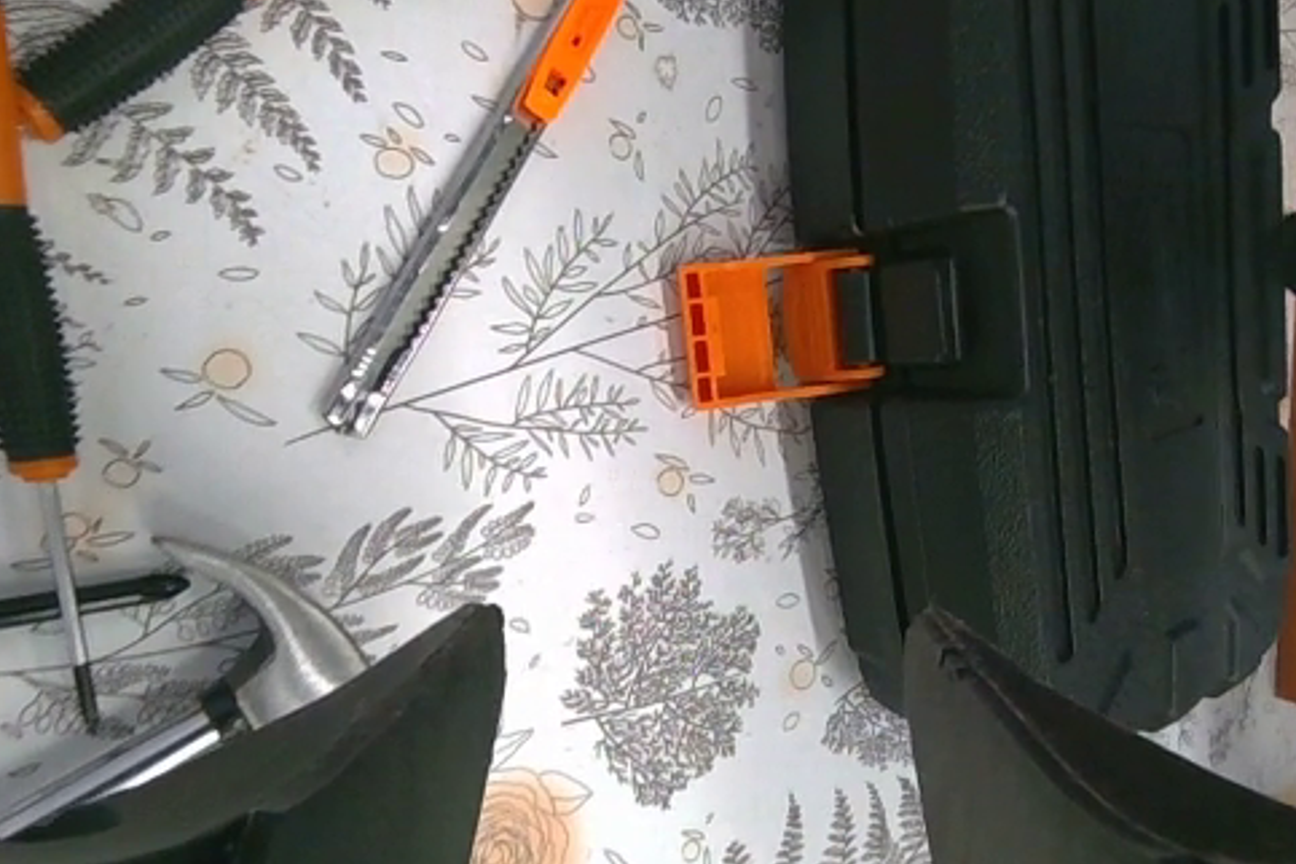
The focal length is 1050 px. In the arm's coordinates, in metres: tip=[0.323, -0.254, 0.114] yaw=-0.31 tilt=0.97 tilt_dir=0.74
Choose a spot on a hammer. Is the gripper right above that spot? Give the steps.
Hammer: pixel (304, 656)
Spot straight below the gripper: (435, 551)
Gap right in the image ≈ -0.034 m
Gap up in the image ≈ -0.016 m
Image right, in the arm's axes = (cos(yaw), sin(yaw)) = (cos(-0.31), sin(-0.31)) = (0.952, -0.305)
Image up, in the arm's axes = (-sin(yaw), cos(yaw)) = (0.305, 0.952)
Move = gap right × image right + gap up × image up = -0.034 × (0.952, -0.305) + (-0.016) × (0.305, 0.952) = (-0.037, -0.005) m
Target = tip + move = (0.323, -0.254) + (-0.037, -0.005) = (0.286, -0.259) m
Distance to move = √((-0.037)² + (-0.005)²) = 0.037 m
Lined up (within 0.02 m)? 0.037 ≥ 0.02, so no
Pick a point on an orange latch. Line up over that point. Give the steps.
Orange latch: pixel (728, 307)
Spot straight below the gripper: (435, 551)
Gap right in the image ≈ 0.072 m
Gap up in the image ≈ 0.058 m
Image right, in the arm's axes = (cos(yaw), sin(yaw)) = (cos(-0.31), sin(-0.31)) = (0.952, -0.305)
Image up, in the arm's axes = (-sin(yaw), cos(yaw)) = (0.305, 0.952)
Move = gap right × image right + gap up × image up = 0.072 × (0.952, -0.305) + 0.058 × (0.305, 0.952) = (0.086, 0.033) m
Target = tip + move = (0.323, -0.254) + (0.086, 0.033) = (0.409, -0.221) m
Distance to move = √(0.086² + 0.033²) = 0.092 m
Already lined up (within 0.02 m)? 0.092 ≥ 0.02, so no
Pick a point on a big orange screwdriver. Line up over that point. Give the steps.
Big orange screwdriver: pixel (114, 55)
Spot straight below the gripper: (435, 551)
Gap right in the image ≈ -0.062 m
Gap up in the image ≈ 0.094 m
Image right, in the arm's axes = (cos(yaw), sin(yaw)) = (cos(-0.31), sin(-0.31)) = (0.952, -0.305)
Image up, in the arm's axes = (-sin(yaw), cos(yaw)) = (0.305, 0.952)
Move = gap right × image right + gap up × image up = -0.062 × (0.952, -0.305) + 0.094 × (0.305, 0.952) = (-0.030, 0.108) m
Target = tip + move = (0.323, -0.254) + (-0.030, 0.108) = (0.293, -0.146) m
Distance to move = √((-0.030)² + 0.108²) = 0.112 m
Already lined up (within 0.02 m)? 0.112 ≥ 0.02, so no
